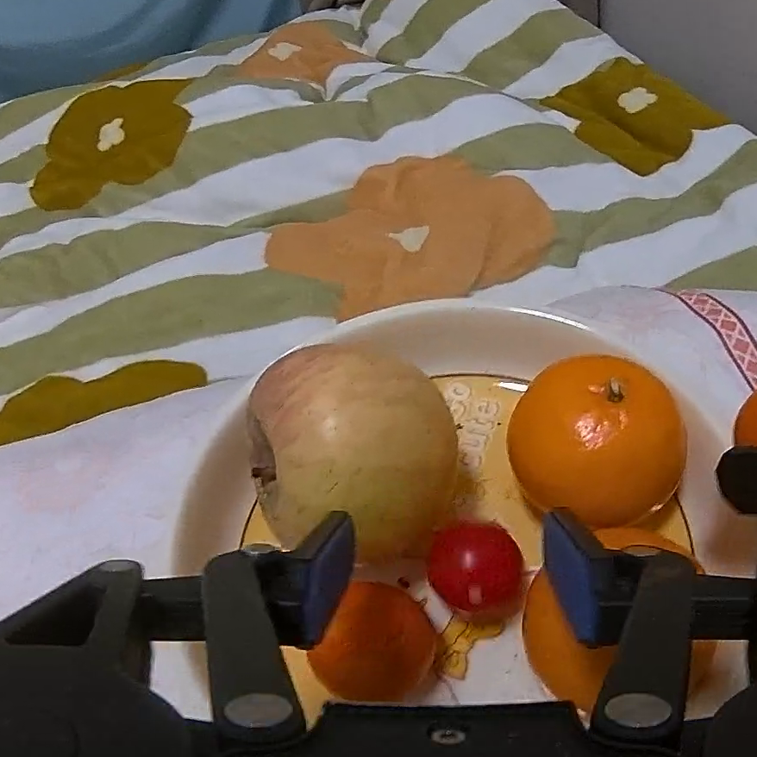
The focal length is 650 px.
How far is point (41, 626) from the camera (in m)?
0.077
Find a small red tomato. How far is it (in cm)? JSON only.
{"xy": [474, 568], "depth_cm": 18.8}
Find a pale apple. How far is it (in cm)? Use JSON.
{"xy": [352, 449], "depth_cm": 17.7}
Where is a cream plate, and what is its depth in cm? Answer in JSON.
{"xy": [218, 462], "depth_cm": 22.1}
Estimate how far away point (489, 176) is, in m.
0.652
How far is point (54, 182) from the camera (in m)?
0.716
